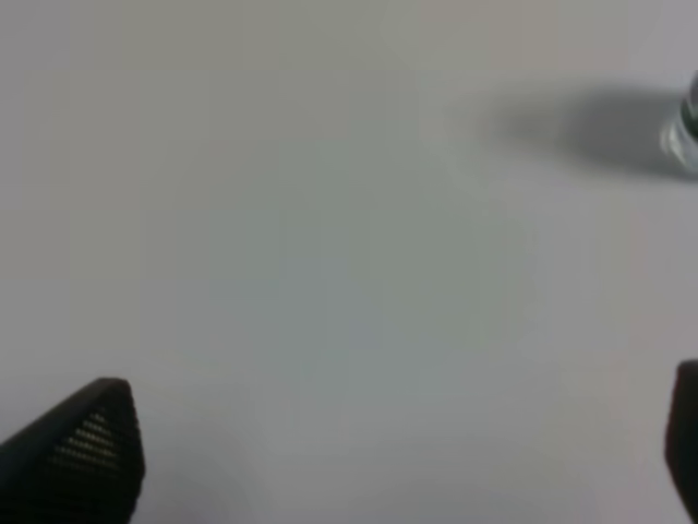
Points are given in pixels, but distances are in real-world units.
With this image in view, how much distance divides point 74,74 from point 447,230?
0.28 meters

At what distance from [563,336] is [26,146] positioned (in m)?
0.35

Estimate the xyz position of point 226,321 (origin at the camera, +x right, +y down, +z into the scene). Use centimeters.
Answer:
(-6.7, 3.5, 36.6)

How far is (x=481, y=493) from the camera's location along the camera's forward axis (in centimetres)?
30.6

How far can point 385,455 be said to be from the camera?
32.0cm

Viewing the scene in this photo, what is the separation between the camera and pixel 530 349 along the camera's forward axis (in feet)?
1.09

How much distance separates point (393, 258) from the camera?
0.37 m

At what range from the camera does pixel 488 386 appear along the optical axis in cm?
32.7

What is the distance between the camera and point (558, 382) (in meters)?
0.32

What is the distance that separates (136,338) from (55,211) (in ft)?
0.36

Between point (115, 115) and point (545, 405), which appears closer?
point (545, 405)

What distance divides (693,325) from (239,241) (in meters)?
0.24

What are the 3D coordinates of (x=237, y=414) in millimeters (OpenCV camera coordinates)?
(-57, 80, 341)

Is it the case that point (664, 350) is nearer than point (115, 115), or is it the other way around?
point (664, 350)

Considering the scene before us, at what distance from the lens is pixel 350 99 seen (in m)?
0.42

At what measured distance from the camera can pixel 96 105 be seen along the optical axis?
447mm
